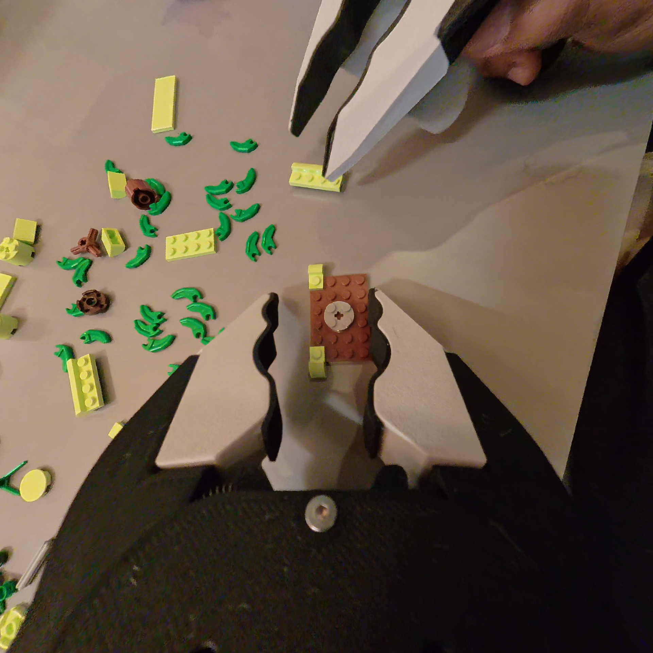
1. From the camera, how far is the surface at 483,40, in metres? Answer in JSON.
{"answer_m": 0.112}
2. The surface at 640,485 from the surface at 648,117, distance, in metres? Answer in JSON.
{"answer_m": 0.194}
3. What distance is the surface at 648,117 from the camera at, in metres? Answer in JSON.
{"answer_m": 0.153}
